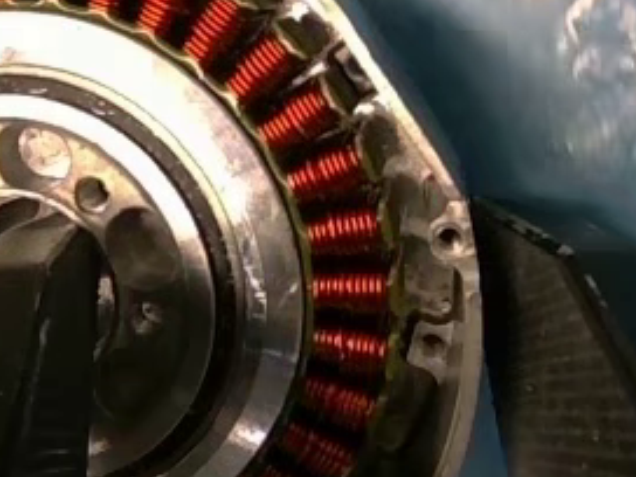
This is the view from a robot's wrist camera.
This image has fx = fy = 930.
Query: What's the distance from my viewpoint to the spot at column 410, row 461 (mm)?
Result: 98 mm
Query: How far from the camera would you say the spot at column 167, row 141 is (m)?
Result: 0.095 m
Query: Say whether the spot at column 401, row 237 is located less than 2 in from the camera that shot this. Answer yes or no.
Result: no
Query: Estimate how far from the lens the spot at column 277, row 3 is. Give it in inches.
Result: 3.6 in
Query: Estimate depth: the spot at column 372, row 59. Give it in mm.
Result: 89 mm
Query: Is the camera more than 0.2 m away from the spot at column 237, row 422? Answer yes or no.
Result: no
